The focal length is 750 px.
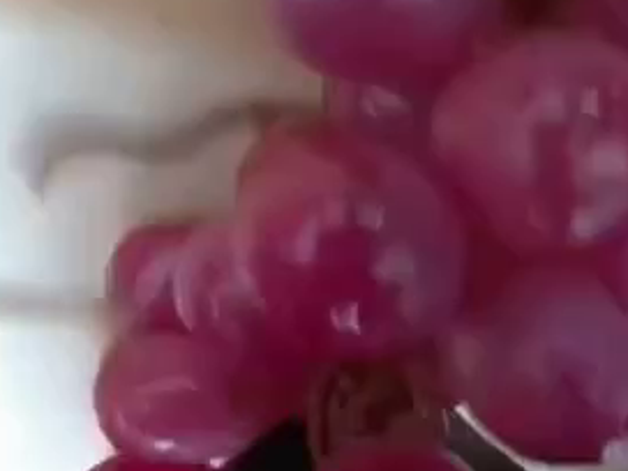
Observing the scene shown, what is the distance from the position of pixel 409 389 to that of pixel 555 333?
16 millimetres

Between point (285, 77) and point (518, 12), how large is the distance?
0.03 meters

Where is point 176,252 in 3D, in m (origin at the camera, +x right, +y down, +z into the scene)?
(-0.017, 0.002, 0.091)

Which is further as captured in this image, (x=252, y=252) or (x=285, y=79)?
(x=285, y=79)

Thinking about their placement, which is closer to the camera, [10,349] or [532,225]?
[532,225]

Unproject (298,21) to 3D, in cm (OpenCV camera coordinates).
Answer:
(-0.2, -2.1, 7.7)

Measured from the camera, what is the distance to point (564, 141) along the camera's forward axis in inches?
2.78

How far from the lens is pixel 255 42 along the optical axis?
0.09 m

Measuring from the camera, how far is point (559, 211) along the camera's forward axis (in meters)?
0.07

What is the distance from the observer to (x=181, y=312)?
0.279 feet

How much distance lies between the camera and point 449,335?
0.08 metres

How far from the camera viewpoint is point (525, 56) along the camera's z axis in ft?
0.24

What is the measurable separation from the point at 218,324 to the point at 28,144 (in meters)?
0.03

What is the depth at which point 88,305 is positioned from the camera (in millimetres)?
105

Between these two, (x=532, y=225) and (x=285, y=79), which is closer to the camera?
(x=532, y=225)

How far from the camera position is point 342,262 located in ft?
0.23

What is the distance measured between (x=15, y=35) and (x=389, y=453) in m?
0.06

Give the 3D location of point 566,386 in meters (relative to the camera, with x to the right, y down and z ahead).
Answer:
(0.024, 0.015, 0.073)

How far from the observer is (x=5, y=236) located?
9.7 cm
